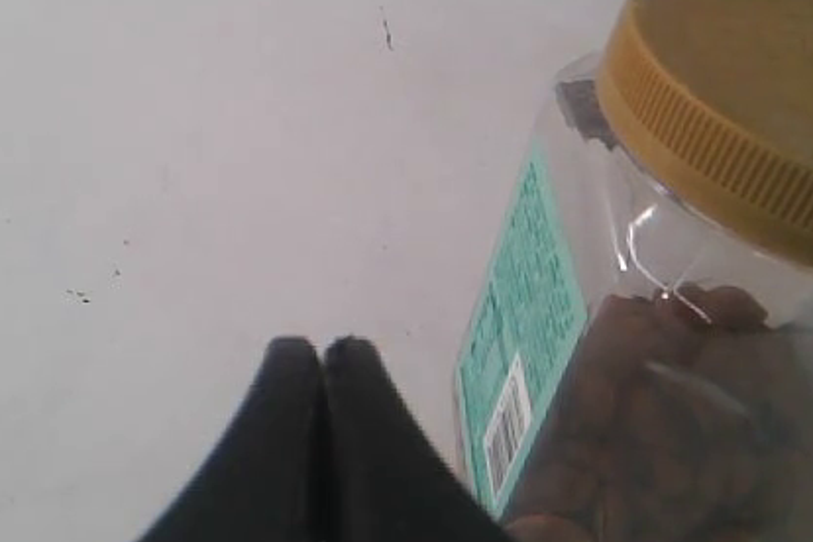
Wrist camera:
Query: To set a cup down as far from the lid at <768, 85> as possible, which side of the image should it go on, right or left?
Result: left
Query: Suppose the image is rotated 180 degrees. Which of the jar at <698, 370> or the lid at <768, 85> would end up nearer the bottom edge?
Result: the lid
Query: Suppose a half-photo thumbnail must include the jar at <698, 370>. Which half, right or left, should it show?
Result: right
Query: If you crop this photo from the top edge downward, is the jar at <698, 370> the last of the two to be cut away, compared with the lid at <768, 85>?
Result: yes
